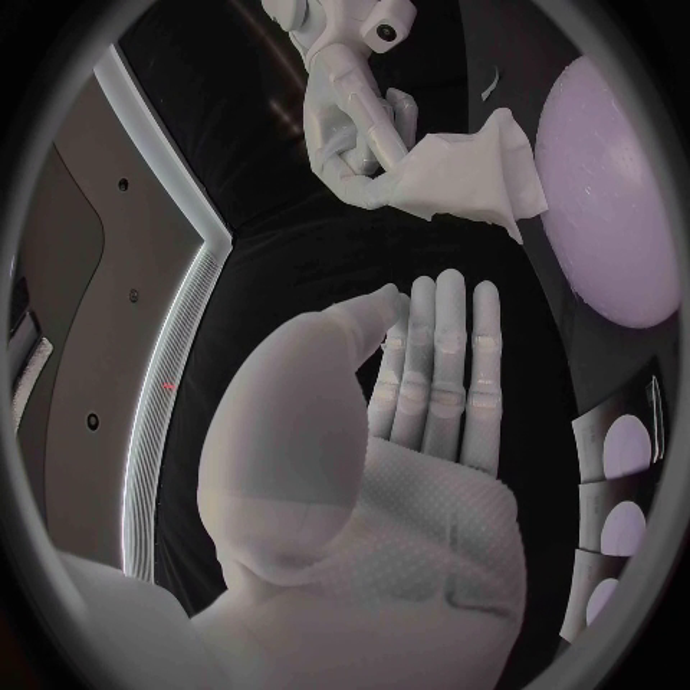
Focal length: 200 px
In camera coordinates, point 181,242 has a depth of 101 centimetres.
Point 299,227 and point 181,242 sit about 88 centimetres from each other.
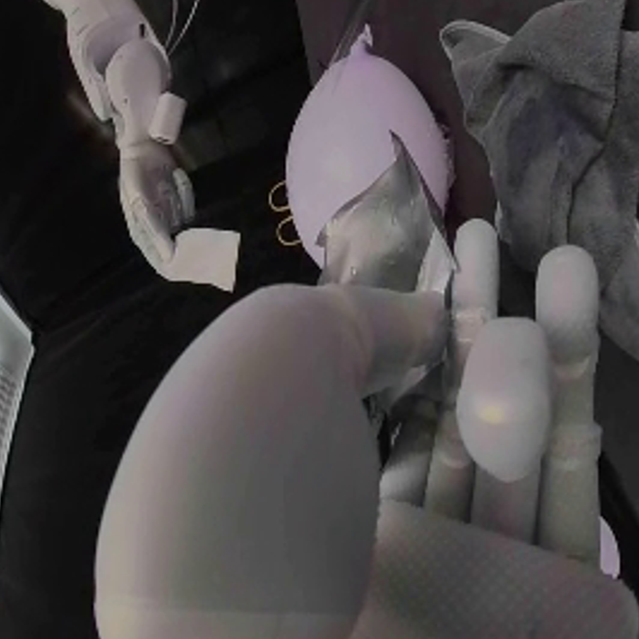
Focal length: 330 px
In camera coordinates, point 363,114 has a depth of 23 centimetres.
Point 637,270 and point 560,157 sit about 6 centimetres from each other.
